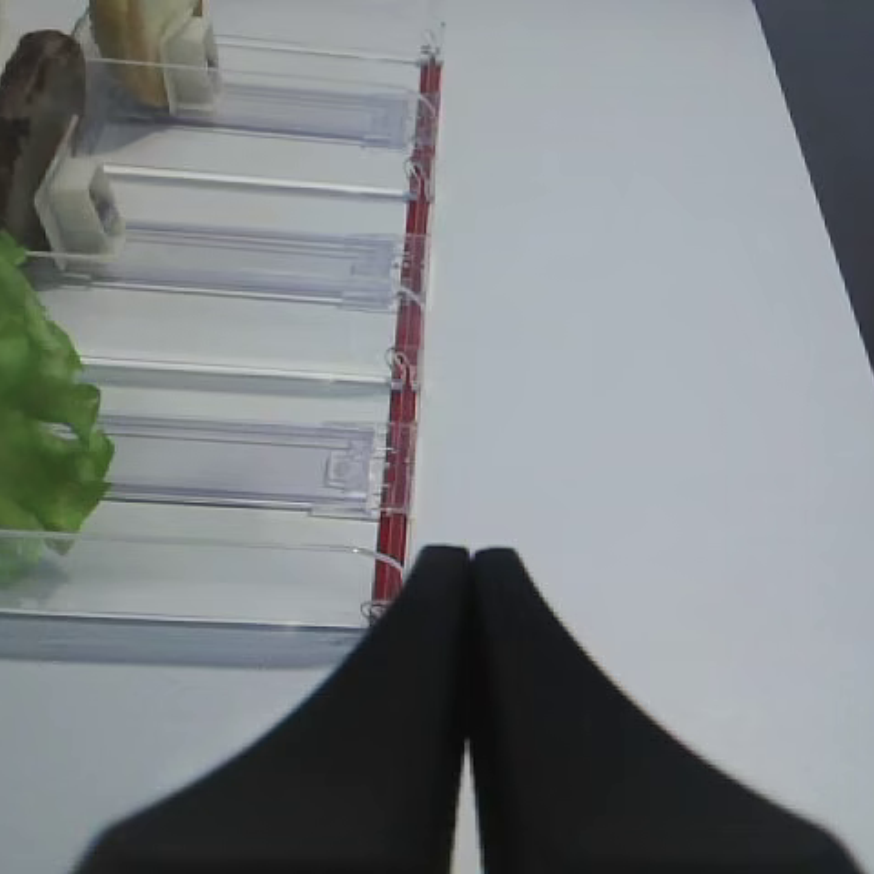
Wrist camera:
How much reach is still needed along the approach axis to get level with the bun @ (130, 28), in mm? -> 316 mm more.
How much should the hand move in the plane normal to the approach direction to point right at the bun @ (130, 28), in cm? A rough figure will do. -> The gripper should go 15 cm left and 8 cm up.
